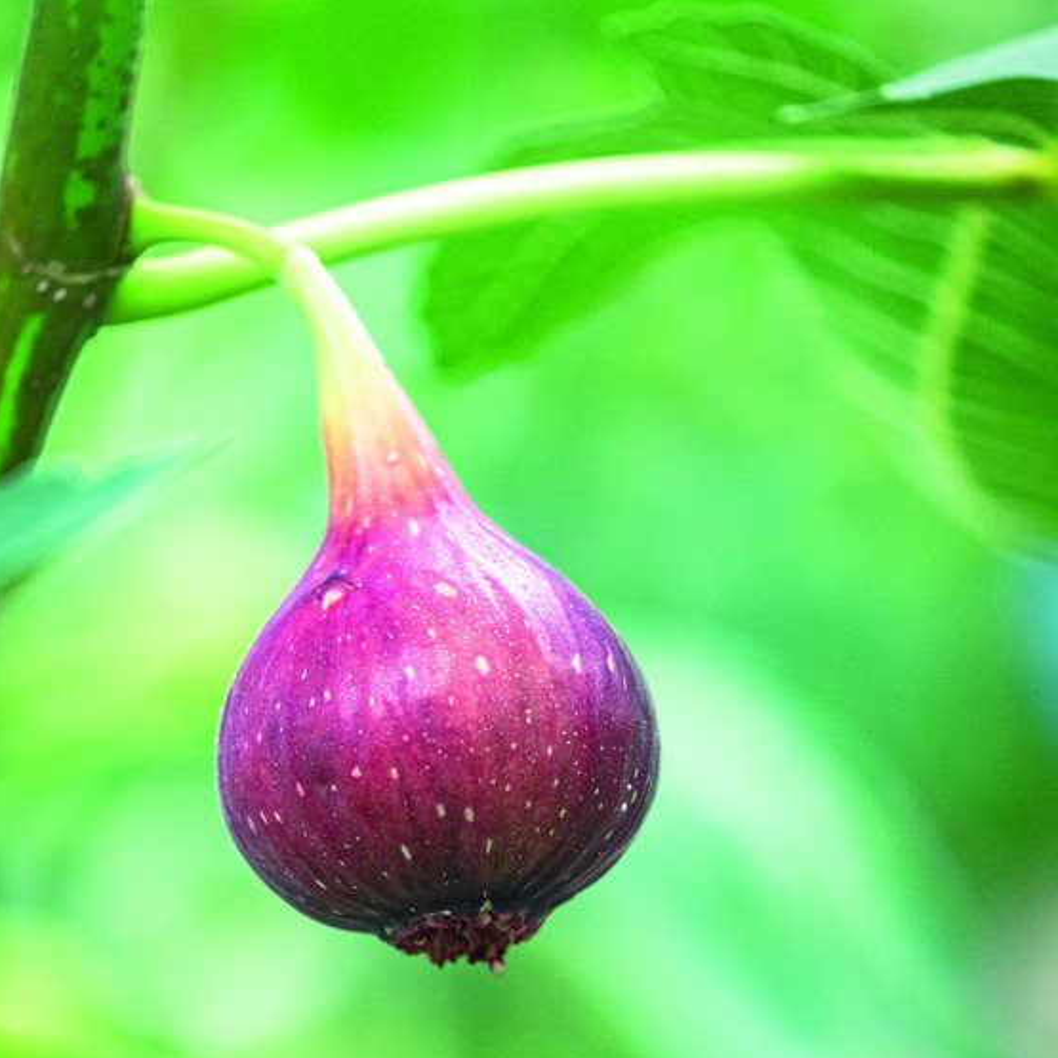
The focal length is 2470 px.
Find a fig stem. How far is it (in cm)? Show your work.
Position in the image: (204, 233)
Opposite edges: (130, 214), (288, 252)
Size in pixels = sqrt((288 - 130)^2 + (252 - 214)^2) = 163 px
Actual size: about 1.7 cm
Depth = focal length * actual size / size in pixels = 2470 * 1.7 / 163 = 25.8 cm
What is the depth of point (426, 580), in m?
0.252
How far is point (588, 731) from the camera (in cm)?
25.0
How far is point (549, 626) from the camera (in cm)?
25.1
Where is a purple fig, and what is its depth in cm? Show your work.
Position in the image: (426, 696)
Opposite edges: (311, 256), (483, 959)
Size in pixels = sqrt((483 - 311)^2 + (959 - 256)^2) = 724 px
Actual size: about 7.4 cm
Depth = focal length * actual size / size in pixels = 2470 * 7.4 / 724 = 25.2 cm
